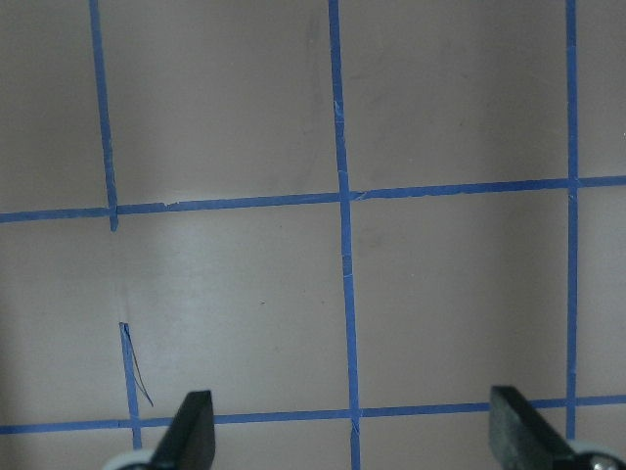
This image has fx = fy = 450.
Compute the depth of the surface at (228, 202) in camera coordinates. In cm, please.
Answer:
Depth: 48.0 centimetres.
Tell me the distance between the surface at (421, 184) and the surface at (169, 297). In cm, please.
Answer:
I'd say 29.4 centimetres.
From the camera, how far is the surface at (421, 184)? In cm, please.
Answer:
About 47.5 centimetres from the camera.
Report the depth value at the surface at (77, 60). In cm, please.
Answer:
Approximately 46.6 centimetres.
